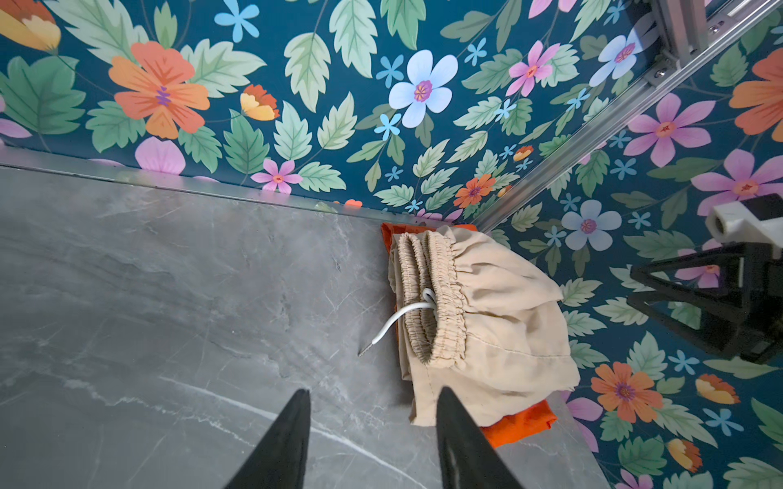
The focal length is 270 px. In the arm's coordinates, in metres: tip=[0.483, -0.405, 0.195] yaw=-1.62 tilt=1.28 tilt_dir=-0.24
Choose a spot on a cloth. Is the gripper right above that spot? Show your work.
Cloth: pixel (493, 349)
Where the gripper would land: (245, 472)
Error right in the picture ≈ 0.209 m
Error up in the picture ≈ 0.102 m
Picture right, in the arm's axes = (cos(yaw), sin(yaw)) = (cos(-1.62), sin(-1.62)) = (-0.049, -0.999)
Picture up, in the arm's axes = (-sin(yaw), cos(yaw)) = (0.999, -0.049)
Move = error right * picture right + error up * picture up = 0.209 * (-0.049, -0.999) + 0.102 * (0.999, -0.049) = (0.092, -0.214) m
New position = tip + move = (0.483, -0.405) + (0.092, -0.214) = (0.575, -0.619) m
Length of the move = sqrt(0.092^2 + (-0.214)^2) = 0.233 m
Lined up (within 0.02 m)? 0.233 >= 0.02, so no
